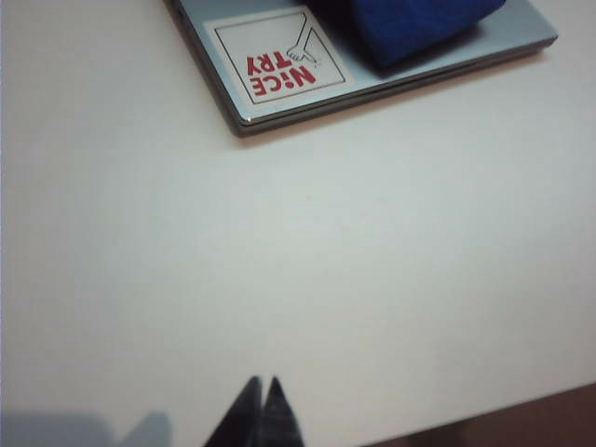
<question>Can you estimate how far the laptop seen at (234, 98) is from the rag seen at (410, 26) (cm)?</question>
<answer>15.7 centimeters.</answer>
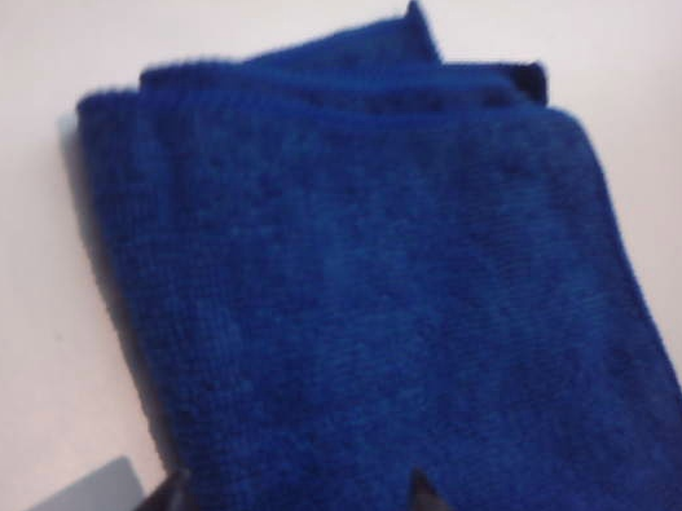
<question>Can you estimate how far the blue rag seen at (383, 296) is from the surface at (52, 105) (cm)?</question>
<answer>8.9 centimeters.</answer>
